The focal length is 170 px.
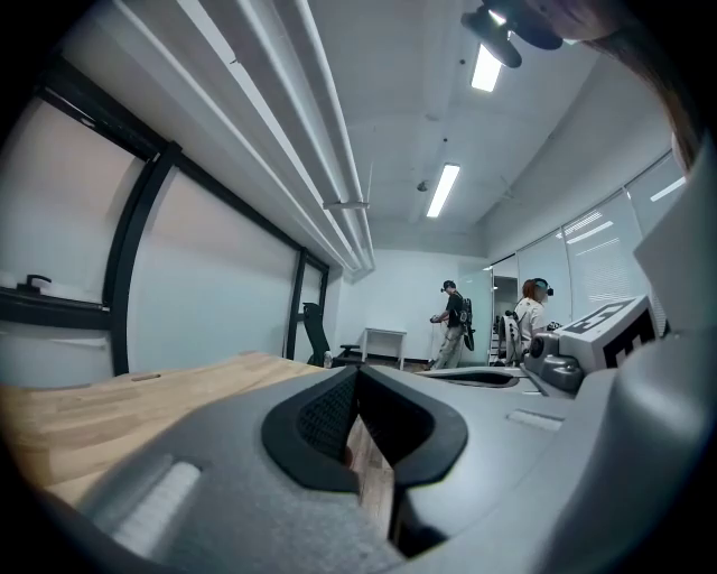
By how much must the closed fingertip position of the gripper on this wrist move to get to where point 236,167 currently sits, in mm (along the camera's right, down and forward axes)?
(-705, -726, 621)

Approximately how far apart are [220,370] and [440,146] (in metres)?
3.28

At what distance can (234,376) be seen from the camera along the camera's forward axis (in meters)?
0.59

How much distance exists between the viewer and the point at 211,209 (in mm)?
874

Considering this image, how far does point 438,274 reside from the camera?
3671mm

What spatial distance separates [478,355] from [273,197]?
14.955 feet

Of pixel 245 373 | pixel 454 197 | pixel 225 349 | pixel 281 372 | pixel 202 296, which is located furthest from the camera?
pixel 454 197

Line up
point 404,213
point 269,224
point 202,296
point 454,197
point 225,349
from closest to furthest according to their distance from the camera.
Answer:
point 202,296 → point 225,349 → point 269,224 → point 454,197 → point 404,213

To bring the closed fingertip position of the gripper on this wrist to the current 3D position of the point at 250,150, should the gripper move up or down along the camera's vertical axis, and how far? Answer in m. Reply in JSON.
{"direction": "up", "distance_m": 0.854}

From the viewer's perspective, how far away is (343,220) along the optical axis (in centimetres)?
175.0

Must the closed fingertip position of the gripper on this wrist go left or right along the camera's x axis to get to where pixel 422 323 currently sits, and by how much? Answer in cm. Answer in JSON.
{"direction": "right", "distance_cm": 138.9}

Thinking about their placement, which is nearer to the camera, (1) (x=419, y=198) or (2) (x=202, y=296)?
(2) (x=202, y=296)

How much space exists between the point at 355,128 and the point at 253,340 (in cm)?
262.8

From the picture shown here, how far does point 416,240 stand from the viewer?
3895mm

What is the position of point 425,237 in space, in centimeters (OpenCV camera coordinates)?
(162.0, -116.4, 388.7)

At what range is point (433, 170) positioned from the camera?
2375 millimetres

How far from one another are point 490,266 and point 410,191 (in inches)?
105.23

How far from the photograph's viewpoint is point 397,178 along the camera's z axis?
2659 mm

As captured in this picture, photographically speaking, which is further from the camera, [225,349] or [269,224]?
[269,224]

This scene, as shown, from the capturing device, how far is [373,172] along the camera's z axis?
255.9 cm

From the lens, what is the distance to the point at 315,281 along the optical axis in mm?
2684

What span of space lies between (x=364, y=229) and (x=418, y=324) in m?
2.51

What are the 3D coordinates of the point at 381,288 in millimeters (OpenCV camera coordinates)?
(512, 87, 3762)

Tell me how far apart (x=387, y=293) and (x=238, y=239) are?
3070 mm

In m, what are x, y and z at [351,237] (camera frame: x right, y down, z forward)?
(-0.099, -0.637, 2.205)

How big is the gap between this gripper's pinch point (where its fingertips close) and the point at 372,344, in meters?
3.77

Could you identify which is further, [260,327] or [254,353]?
[260,327]
